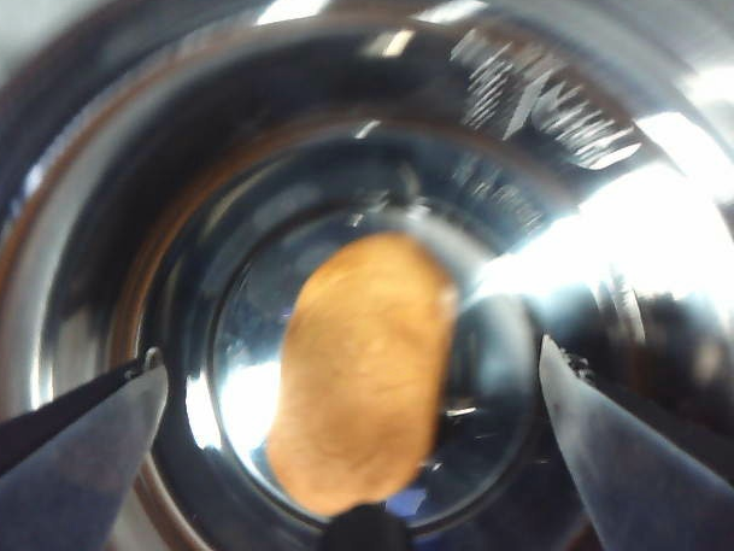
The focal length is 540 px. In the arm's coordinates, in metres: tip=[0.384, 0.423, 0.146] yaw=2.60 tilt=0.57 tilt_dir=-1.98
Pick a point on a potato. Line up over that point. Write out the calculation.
Potato: at (363, 369)
Where the gripper would land: (364, 365)
Error right in the image ≈ 0.000 m
Error up in the image ≈ -0.001 m
Image right, in the arm's axes = (cos(yaw), sin(yaw)) = (cos(2.60), sin(2.60)) = (-0.857, 0.516)
Image up, in the arm's axes = (-sin(yaw), cos(yaw)) = (-0.516, -0.857)
Move = error right * image right + error up * image up = 0.000 * (-0.857, 0.516) + (-0.001) * (-0.516, -0.857) = (0.001, 0.001) m
Goal = tip + move = (0.384, 0.423) + (0.001, 0.001) = (0.385, 0.424) m
Length of the move = sqrt(0.001^2 + 0.001^2) = 0.001 m
Lined up before the move (within 0.02 m)? 0.001 < 0.02, so yes
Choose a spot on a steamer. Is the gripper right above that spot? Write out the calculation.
Steamer: at (567, 128)
Where the gripper would land: (364, 365)
Error right in the image ≈ 0.063 m
Error up in the image ≈ 0.073 m
Image right, in the arm's axes = (cos(yaw), sin(yaw)) = (cos(2.60), sin(2.60)) = (-0.857, 0.516)
Image up, in the arm's axes = (-sin(yaw), cos(yaw)) = (-0.516, -0.857)
Move = error right * image right + error up * image up = 0.063 * (-0.857, 0.516) + 0.073 * (-0.516, -0.857) = (-0.092, -0.030) m
Goal = tip + move = (0.384, 0.423) + (-0.092, -0.030) = (0.292, 0.393) m
Length of the move = sqrt((-0.092)^2 + (-0.030)^2) = 0.097 m
Lined up (within 0.02 m)? 0.097 >= 0.02, so no
